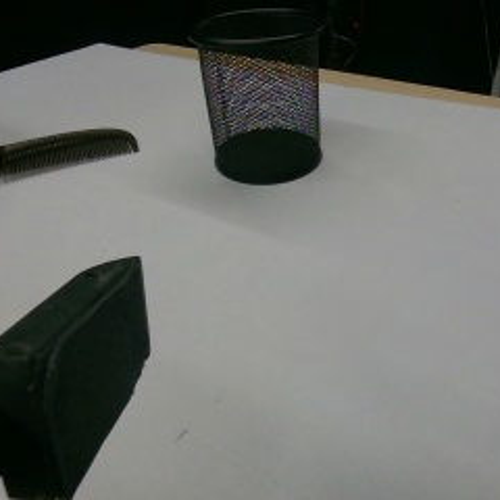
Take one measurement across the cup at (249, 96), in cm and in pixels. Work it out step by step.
Real size ≈ 7.6 cm
Endpoints: (205, 96), (317, 96)
Size in the image = 317 − 205 = 112 px
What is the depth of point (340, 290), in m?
0.239
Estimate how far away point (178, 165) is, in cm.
35.3
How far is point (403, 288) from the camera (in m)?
0.239
